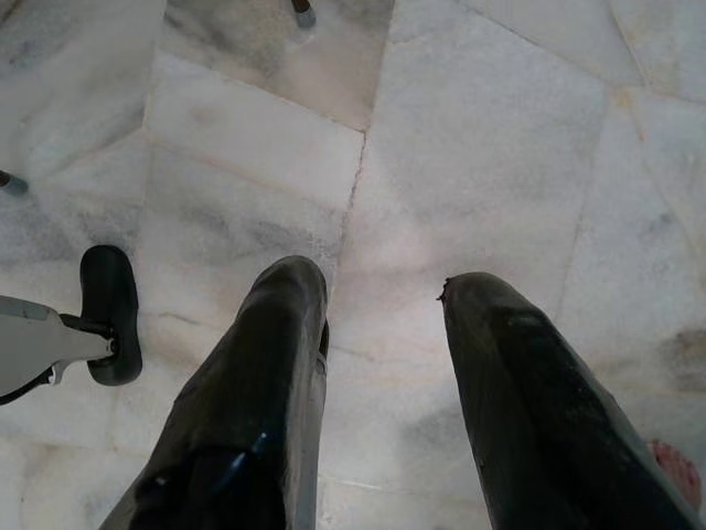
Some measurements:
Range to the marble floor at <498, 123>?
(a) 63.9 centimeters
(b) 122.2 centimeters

(a)

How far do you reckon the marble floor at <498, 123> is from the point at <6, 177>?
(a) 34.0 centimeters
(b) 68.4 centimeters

(b)

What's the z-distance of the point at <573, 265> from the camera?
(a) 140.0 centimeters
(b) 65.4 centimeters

(b)

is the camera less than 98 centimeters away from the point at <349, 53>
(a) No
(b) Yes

(b)

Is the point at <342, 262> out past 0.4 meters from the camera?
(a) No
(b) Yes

(b)

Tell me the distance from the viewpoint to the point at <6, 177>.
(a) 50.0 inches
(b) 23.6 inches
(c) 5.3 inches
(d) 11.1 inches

(b)

